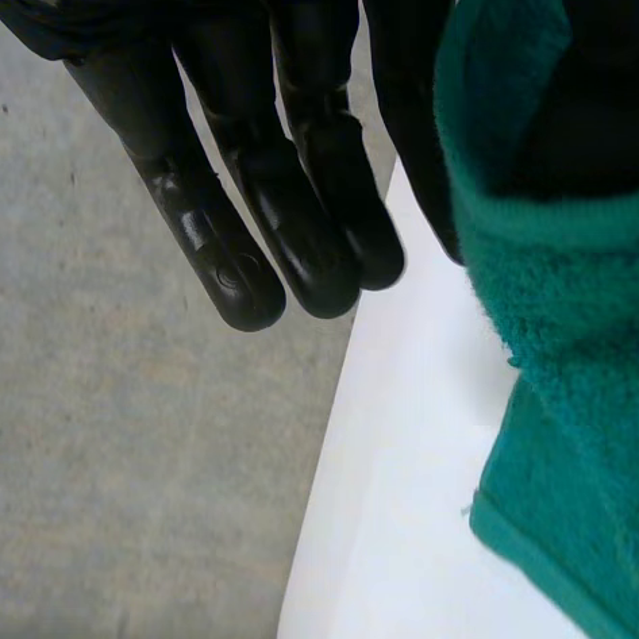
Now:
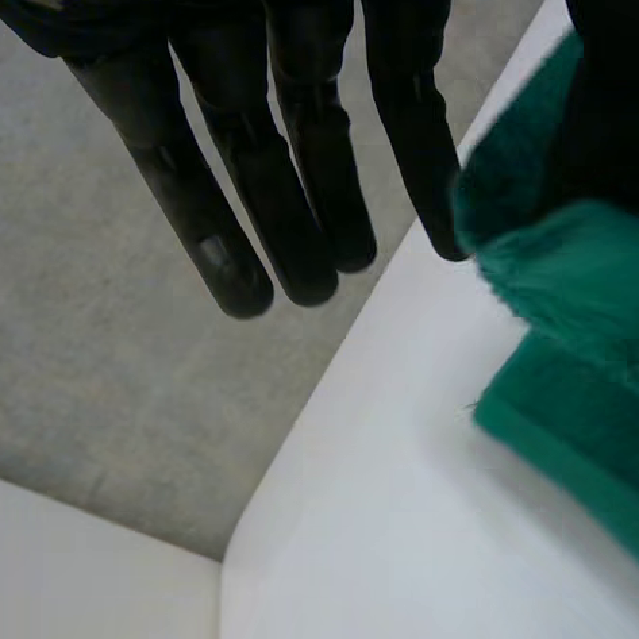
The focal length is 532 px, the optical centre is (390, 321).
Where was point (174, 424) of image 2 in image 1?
[184, 540]
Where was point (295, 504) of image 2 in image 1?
[325, 603]
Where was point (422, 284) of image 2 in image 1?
[392, 332]
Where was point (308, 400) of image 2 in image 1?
[316, 473]
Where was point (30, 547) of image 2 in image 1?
out of view
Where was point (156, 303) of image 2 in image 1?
[126, 423]
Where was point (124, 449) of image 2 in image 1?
[139, 581]
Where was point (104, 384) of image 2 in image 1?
[97, 522]
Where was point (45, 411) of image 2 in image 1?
[43, 569]
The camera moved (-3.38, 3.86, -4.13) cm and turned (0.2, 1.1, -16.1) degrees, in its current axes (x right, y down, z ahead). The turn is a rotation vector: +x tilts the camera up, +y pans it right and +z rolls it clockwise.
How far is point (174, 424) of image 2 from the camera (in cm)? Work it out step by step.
In image 1: (184, 540)
Lens distortion: small
Without the rotation = (184, 540) rotated by (-0.2, -1.1, 16.1) degrees = (118, 476)
Shift in x = 118 - 174 = -56 px
Pixels from centre = 118 - 390 = -272 px
Depth = (focal length * move right - pixels from centre * move ahead) / shift = (532 * (-3.38) - (-272) * (-4.13)) / (-56) = (-1798.16 - 1123.36) / (-56) = -2921.52 / (-56) = 52.2 cm
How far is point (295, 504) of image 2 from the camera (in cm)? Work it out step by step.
In image 1: (325, 603)
Lens distortion: small
Without the rotation = (325, 603) rotated by (-0.2, -1.1, 16.1) degrees = (238, 576)
Shift in y = 576 - 504 = 72 px
Pixels from centre = 576 - 321 = 255 px
Depth = (focal length * move down - pixels from centre * move ahead) / shift = (532 * 3.86 - 255 * (-4.13)) / 72 = (2053.52 - (-1053.15)) / 72 = 3106.67 / 72 = 43.1 cm
